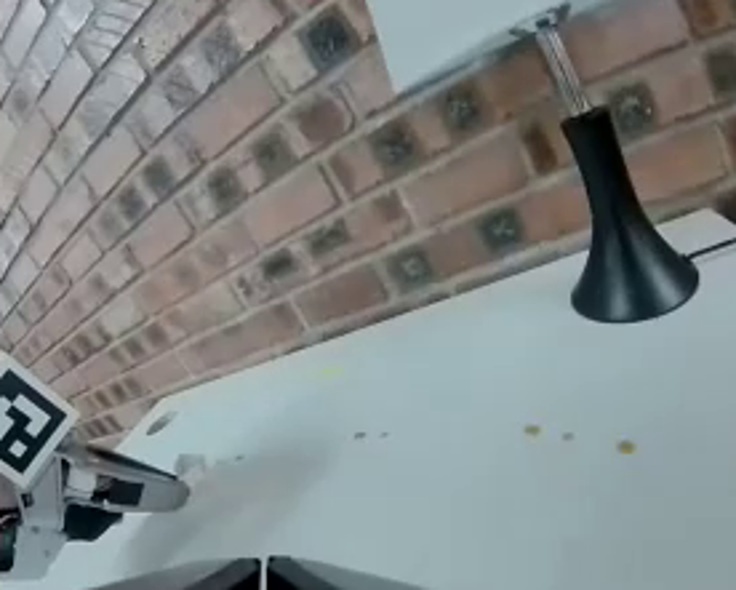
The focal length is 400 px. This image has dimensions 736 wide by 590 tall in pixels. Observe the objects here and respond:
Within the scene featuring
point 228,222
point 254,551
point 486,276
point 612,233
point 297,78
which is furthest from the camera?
point 228,222

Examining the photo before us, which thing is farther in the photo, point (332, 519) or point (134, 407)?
point (134, 407)

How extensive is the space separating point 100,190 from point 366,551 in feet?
1.858

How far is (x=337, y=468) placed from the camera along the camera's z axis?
0.912 ft

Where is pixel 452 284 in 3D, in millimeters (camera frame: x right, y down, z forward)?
(92, -12, 454)

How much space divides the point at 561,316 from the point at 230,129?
37.7 cm

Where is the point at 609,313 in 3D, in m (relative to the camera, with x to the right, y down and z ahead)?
(0.176, 0.009, 0.288)

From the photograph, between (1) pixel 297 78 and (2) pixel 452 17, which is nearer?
(2) pixel 452 17

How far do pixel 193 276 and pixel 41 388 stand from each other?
1.105 feet

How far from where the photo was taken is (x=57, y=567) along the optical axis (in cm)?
28.5

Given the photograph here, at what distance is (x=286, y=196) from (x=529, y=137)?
25.3cm

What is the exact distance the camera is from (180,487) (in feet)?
0.940

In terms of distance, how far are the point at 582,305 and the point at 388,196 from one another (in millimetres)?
214

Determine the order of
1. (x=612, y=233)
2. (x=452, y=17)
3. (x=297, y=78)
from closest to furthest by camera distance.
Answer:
(x=452, y=17) < (x=612, y=233) < (x=297, y=78)

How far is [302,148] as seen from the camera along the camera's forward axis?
1.387ft

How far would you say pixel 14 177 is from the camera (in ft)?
1.672

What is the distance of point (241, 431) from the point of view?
397mm

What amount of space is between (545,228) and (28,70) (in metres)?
0.695

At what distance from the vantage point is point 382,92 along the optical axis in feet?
1.264

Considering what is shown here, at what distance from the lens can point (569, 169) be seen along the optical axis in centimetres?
38.0

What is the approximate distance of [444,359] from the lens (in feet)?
1.149

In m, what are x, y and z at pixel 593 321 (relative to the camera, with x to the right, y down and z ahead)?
(0.170, 0.016, 0.299)
